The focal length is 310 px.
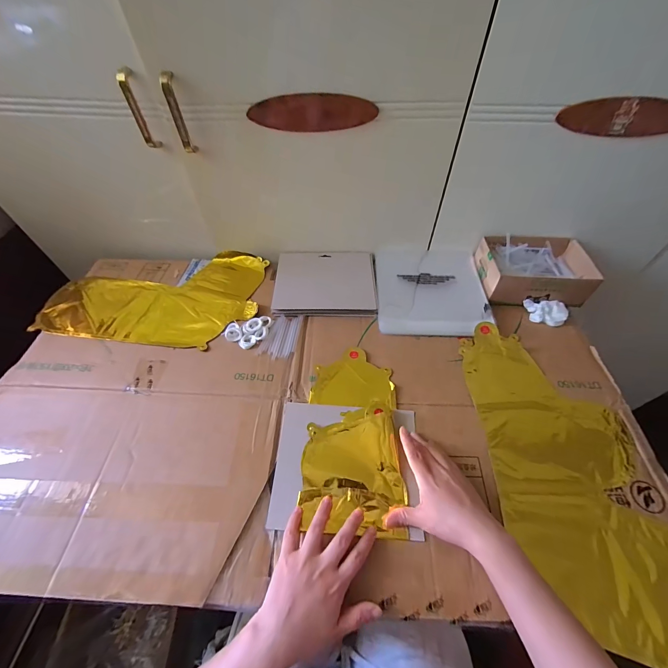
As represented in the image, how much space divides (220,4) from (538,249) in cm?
69.8

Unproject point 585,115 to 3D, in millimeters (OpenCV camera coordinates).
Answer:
(371, -322, 459)

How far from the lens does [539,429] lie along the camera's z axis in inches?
17.51

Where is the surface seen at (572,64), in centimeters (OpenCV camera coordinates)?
(39.5, -44.5, 51.6)

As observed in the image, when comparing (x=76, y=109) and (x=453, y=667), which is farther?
(x=76, y=109)

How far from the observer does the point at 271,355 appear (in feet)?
1.741

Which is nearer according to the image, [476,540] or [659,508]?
[476,540]

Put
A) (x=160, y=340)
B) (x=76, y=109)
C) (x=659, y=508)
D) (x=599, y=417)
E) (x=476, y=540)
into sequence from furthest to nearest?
(x=76, y=109) > (x=160, y=340) > (x=599, y=417) > (x=659, y=508) > (x=476, y=540)

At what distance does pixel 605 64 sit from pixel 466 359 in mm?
508

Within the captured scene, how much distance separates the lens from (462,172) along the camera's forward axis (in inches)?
23.99

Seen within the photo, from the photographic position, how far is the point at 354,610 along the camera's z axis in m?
0.325

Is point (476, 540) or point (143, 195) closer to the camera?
point (476, 540)

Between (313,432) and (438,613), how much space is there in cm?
24.1

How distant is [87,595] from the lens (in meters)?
0.343

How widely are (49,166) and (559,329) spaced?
3.971ft

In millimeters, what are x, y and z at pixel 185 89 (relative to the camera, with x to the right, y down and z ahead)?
(-223, -368, 475)

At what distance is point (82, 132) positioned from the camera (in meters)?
0.830

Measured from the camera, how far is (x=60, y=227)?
0.834m

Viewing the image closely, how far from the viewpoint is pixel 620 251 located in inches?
25.48

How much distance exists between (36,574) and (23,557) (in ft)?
0.097

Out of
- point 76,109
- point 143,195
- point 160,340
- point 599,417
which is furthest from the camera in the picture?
point 143,195

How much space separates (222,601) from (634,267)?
3.058ft

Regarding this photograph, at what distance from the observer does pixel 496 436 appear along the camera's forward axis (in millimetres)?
441
